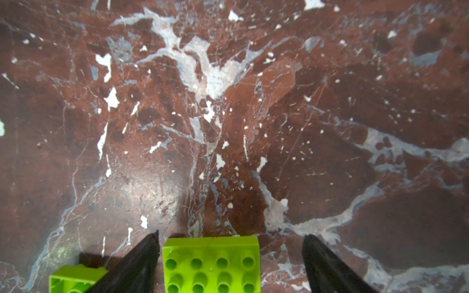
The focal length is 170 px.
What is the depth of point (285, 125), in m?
0.109
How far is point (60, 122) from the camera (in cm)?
11.4
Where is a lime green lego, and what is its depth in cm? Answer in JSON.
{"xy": [206, 265], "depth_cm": 10.7}
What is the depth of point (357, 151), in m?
0.108
